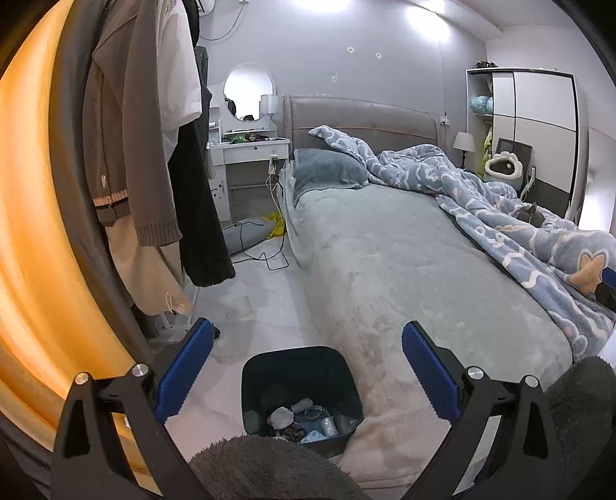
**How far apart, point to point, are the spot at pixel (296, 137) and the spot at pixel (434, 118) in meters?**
1.47 meters

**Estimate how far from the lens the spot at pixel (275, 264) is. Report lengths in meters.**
1.34 meters

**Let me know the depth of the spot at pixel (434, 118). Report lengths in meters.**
1.86 meters

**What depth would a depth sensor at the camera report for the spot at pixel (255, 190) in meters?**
1.93 meters

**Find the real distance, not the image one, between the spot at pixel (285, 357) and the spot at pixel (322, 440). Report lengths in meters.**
0.22 meters

